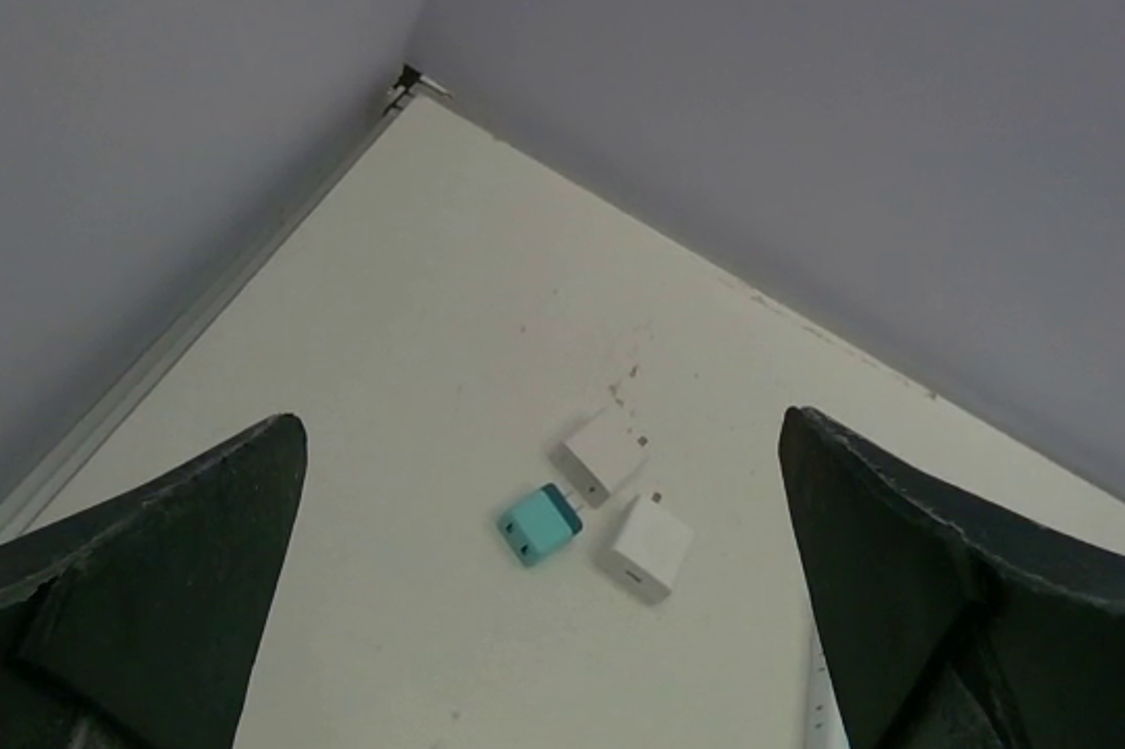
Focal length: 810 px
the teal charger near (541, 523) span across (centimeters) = 4.7
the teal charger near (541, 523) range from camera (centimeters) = 55.9
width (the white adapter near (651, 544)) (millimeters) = 50
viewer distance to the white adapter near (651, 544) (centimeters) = 58.3
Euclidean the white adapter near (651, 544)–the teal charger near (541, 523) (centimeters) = 8.4
